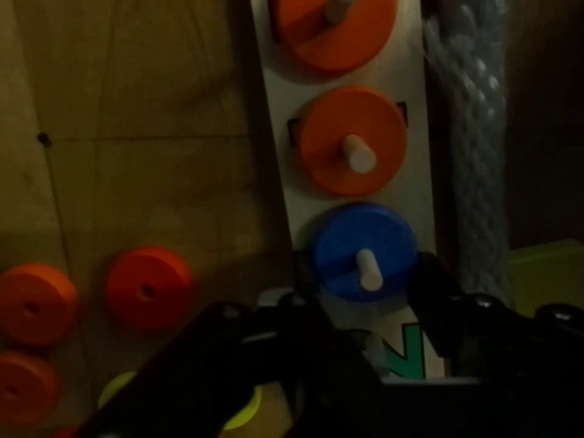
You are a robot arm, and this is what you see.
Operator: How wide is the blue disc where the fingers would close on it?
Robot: I'd put it at 3.5 cm.
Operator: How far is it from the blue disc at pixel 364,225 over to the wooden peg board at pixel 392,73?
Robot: Close to 5.0 cm.
